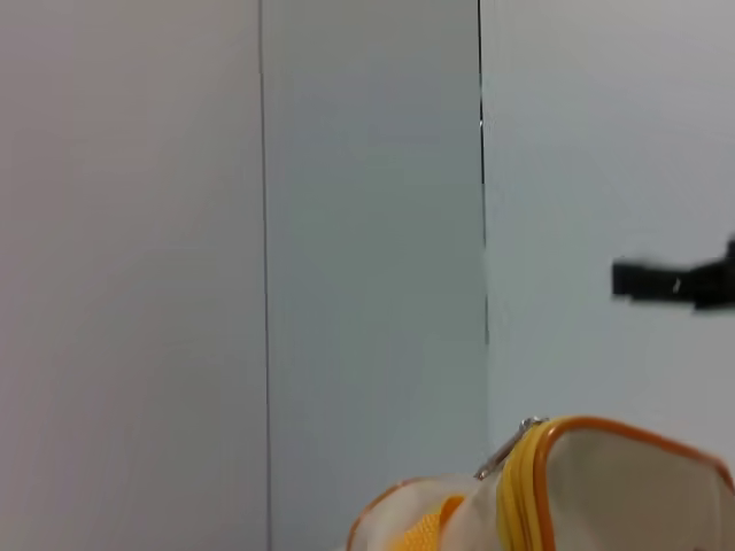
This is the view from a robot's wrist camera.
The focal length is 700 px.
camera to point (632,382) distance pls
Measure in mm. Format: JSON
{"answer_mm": 823}

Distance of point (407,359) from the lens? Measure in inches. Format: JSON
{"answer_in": 30.3}

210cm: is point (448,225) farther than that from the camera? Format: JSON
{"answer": false}

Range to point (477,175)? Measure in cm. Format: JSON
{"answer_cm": 92.8}

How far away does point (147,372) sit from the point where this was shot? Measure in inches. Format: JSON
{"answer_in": 19.6}

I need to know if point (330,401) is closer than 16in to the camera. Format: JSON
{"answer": false}

